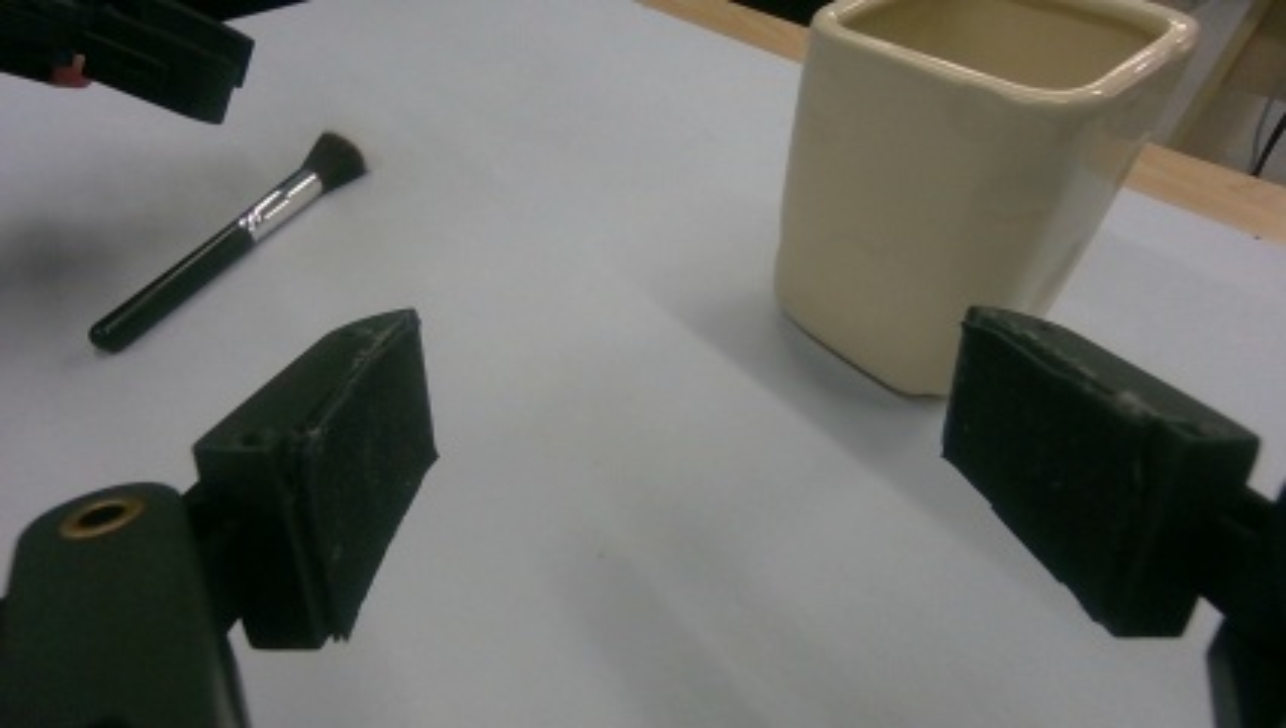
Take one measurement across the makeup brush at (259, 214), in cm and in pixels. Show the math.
Physical span: about 14.4 cm
Edge pixels: (89, 338), (354, 145)
Span in pixels = sqrt((354 - 89)^2 + (338 - 145)^2) = 328 px
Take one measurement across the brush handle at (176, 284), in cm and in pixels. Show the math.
Physical span: about 7.4 cm
Edge pixels: (98, 344), (248, 231)
Span in pixels = sqrt((248 - 98)^2 + (344 - 231)^2) = 188 px
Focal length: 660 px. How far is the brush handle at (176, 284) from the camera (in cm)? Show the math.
Distance from the camera = focal length * physical span / span in pixels = 660 * 7.4 / 188 = 26.0 cm
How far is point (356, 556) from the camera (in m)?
0.076
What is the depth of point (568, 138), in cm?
35.9
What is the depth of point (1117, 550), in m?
0.072
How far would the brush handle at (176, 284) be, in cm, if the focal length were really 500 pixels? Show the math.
Distance from the camera = focal length * physical span / span in pixels = 500 * 7.4 / 188 = 19.7 cm
